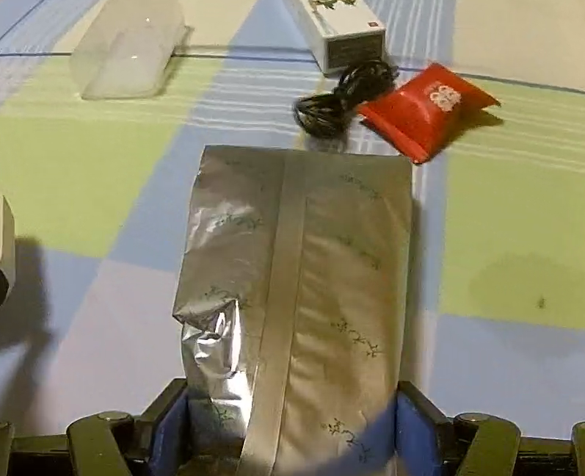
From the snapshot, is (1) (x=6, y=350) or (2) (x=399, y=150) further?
(2) (x=399, y=150)

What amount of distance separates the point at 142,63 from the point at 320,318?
26.5cm

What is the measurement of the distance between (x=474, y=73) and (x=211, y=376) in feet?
0.840

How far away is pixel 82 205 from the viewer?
0.838ft

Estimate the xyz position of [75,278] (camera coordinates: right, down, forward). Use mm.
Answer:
(-94, 17, 226)

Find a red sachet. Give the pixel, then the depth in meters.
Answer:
(429, 109), 0.259 meters

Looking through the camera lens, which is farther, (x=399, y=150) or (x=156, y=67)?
(x=156, y=67)

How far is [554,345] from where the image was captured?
189mm

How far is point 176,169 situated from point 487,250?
0.151 metres

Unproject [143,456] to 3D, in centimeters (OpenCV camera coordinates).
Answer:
(-2.7, 3.9, 9.2)

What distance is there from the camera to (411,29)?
1.111ft

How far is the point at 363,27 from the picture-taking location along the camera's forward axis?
11.58 inches

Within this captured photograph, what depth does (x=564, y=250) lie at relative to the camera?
0.716 ft

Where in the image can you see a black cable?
(345, 98)

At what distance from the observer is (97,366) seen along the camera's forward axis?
19.7cm

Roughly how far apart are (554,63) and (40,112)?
326 millimetres

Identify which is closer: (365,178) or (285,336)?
(285,336)

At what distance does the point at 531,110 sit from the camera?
0.281 m

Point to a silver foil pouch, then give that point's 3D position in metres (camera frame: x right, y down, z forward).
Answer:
(301, 281), at (0.002, 0.011, 0.136)

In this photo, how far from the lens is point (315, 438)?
0.381ft
